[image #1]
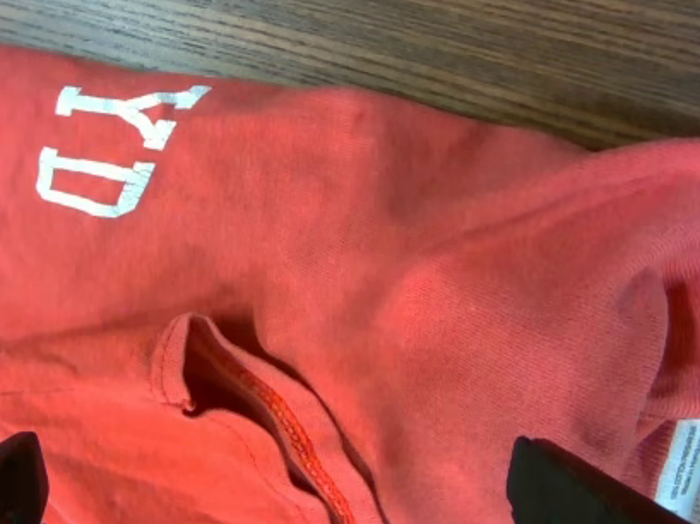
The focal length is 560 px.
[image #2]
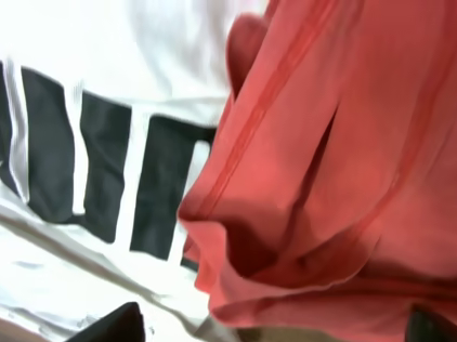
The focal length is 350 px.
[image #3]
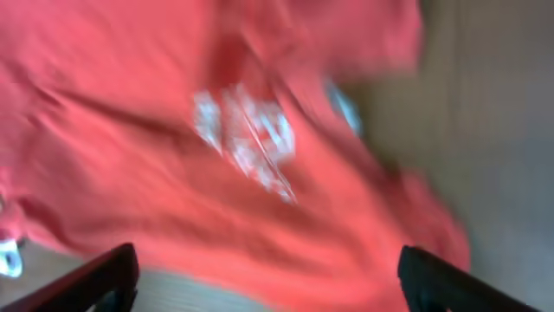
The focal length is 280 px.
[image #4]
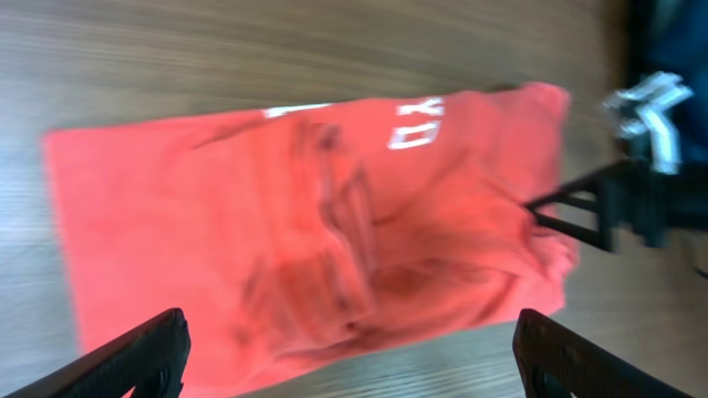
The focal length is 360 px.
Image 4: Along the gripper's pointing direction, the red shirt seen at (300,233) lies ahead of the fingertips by 16.1 centimeters.
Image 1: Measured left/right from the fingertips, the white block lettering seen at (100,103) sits 5.5 centimeters left.
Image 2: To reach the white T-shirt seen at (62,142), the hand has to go left.
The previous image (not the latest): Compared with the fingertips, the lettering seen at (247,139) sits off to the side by 2.5 centimeters left.
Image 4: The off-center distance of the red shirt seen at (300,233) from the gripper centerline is 4.0 centimeters left.
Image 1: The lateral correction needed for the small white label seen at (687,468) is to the right.
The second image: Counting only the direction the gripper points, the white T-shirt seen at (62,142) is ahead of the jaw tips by 8.6 centimeters.
